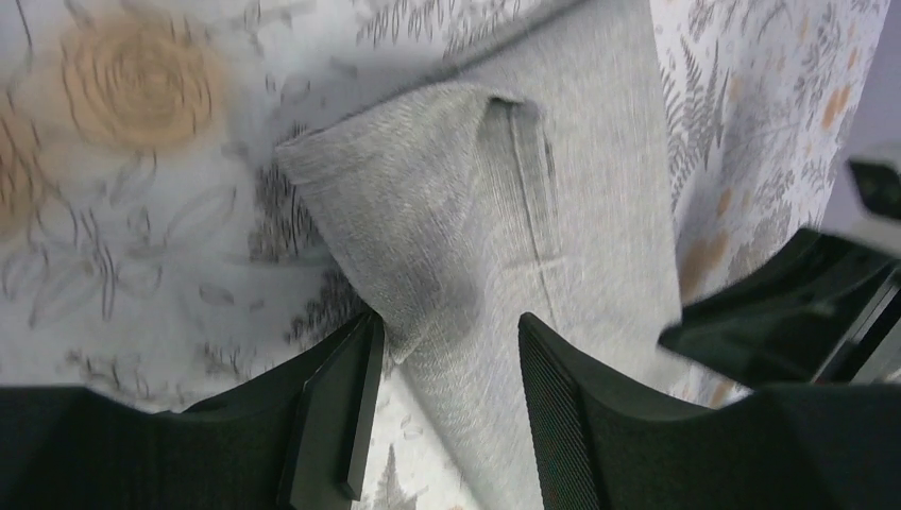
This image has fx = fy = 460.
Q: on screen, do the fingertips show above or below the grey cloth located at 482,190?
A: Below
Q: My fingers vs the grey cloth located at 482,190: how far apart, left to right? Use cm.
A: Right 1.3 cm
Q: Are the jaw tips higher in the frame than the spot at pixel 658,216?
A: No
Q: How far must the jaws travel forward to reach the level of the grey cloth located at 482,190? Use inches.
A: 1.7 in
